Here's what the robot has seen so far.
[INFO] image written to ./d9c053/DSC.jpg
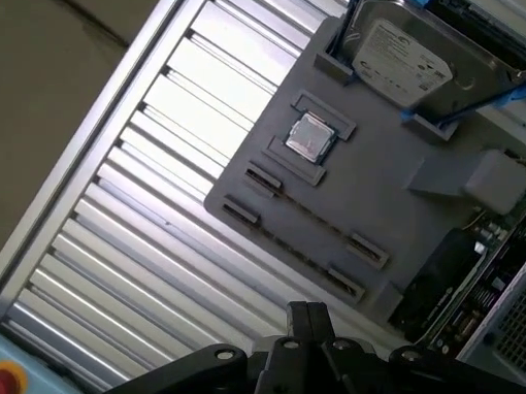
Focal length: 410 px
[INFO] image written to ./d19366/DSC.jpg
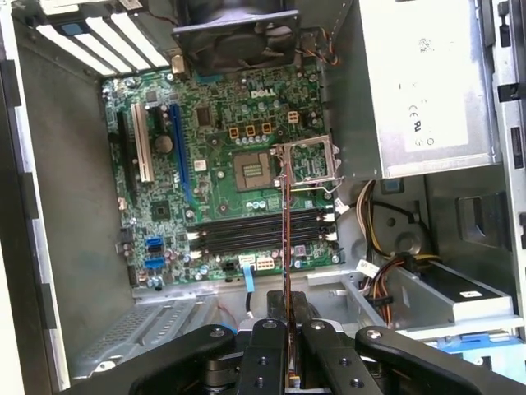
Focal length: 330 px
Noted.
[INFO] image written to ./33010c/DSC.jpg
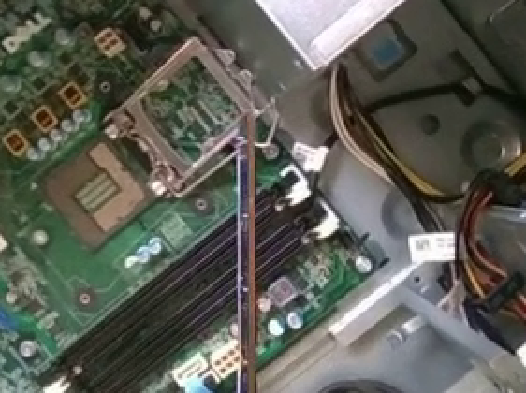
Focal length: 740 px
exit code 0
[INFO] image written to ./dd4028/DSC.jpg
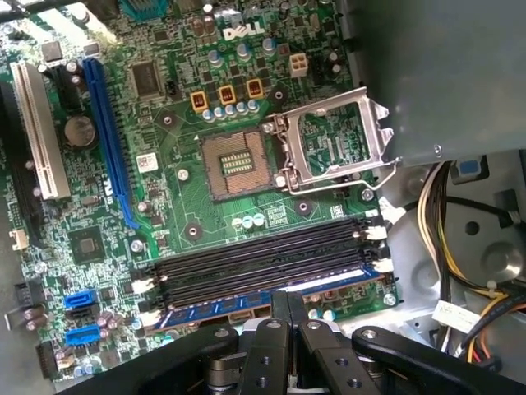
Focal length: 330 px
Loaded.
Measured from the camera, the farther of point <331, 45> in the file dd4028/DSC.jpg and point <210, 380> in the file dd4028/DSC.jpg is point <331, 45> in the file dd4028/DSC.jpg.
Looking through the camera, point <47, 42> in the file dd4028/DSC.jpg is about 21.2 cm away.
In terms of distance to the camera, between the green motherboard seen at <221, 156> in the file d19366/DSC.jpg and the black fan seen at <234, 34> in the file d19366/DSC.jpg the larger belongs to the green motherboard.
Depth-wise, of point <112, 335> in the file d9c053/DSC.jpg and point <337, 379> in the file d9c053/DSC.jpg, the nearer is point <337, 379> in the file d9c053/DSC.jpg.
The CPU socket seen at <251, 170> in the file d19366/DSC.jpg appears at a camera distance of 36.4 cm.
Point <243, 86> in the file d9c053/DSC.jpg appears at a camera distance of 36.6 cm.
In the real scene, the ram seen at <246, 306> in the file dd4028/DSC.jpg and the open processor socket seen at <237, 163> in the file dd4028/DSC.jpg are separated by 9.0 cm, point to point.
